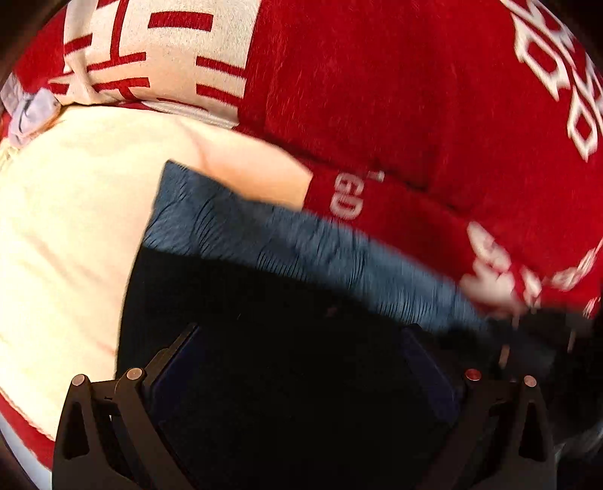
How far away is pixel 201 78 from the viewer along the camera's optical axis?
0.610 ft

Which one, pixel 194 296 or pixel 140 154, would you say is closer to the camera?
pixel 194 296

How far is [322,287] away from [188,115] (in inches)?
10.06

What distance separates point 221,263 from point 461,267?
0.276 metres

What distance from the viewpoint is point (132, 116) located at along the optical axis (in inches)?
7.58

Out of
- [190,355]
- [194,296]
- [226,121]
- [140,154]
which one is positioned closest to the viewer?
[190,355]

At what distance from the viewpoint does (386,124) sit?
207 millimetres

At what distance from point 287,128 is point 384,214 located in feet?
0.486

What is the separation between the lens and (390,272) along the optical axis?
18.4 centimetres

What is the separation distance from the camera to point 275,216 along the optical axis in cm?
18.5

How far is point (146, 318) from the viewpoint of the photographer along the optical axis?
0.138 metres

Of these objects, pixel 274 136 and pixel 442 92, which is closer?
pixel 442 92

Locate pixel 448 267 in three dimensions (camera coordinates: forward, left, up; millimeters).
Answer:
(247, -179, -14)

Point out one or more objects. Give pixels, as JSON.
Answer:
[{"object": "blue band", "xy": [302, 241]}]

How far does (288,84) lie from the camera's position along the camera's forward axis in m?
0.197

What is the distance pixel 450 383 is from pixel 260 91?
11.23 inches

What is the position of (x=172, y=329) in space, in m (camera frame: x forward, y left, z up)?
(0.137, 0.090, -0.051)

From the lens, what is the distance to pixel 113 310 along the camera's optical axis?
14.4 centimetres
